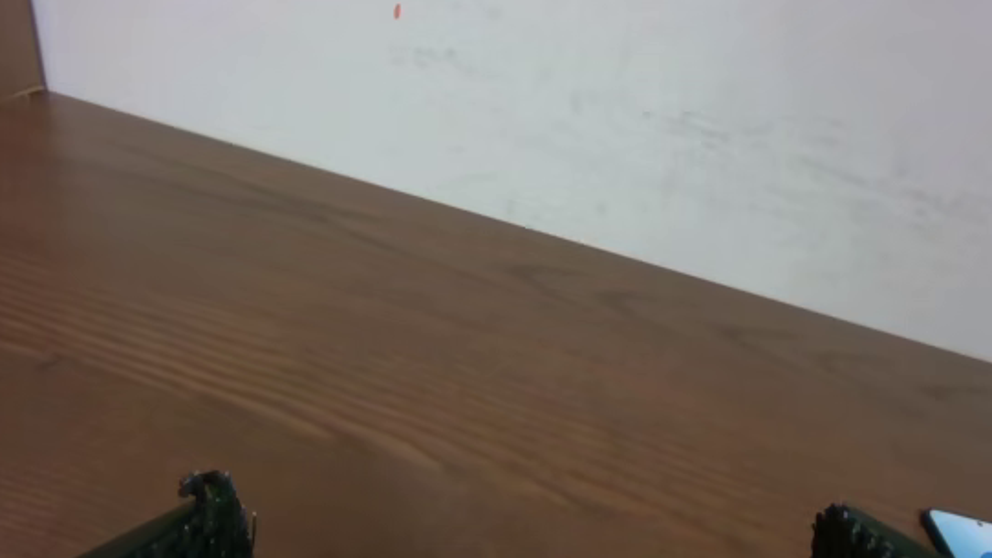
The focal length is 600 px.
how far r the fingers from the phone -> The phone lies roughly 0.404 m from the fingertips.
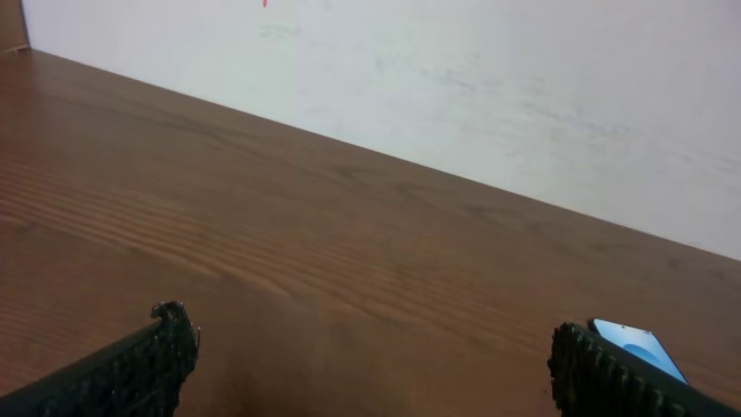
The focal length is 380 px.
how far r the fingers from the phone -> The phone lies roughly 0.403 m from the fingertips.
